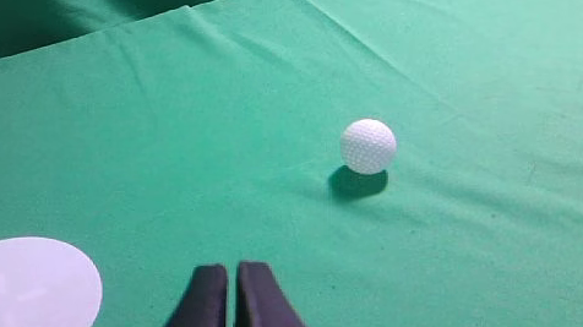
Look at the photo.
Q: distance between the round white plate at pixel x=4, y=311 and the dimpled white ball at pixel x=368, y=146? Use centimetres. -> 26.3 centimetres.
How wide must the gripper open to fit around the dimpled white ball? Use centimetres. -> 3.8 centimetres.
